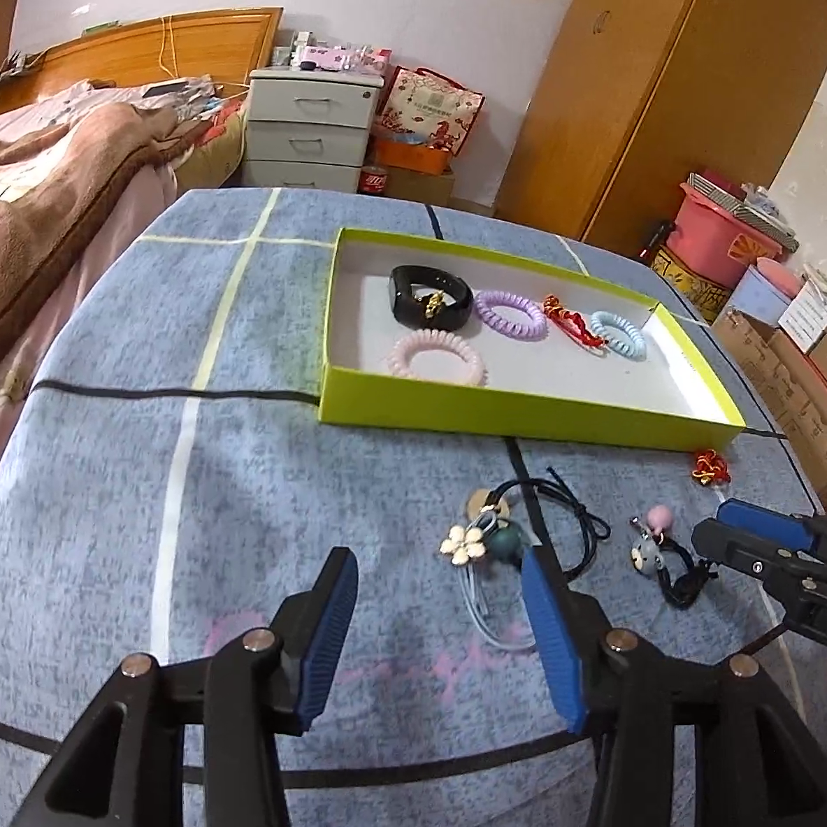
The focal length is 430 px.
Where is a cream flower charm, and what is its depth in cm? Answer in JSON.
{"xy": [465, 547], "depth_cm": 15.7}
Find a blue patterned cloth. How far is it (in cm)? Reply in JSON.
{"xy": [147, 515], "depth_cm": 13.6}
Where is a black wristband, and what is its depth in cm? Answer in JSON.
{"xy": [426, 310], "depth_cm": 23.7}
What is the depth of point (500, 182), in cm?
160.3
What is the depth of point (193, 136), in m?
0.747
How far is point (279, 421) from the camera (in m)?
0.182
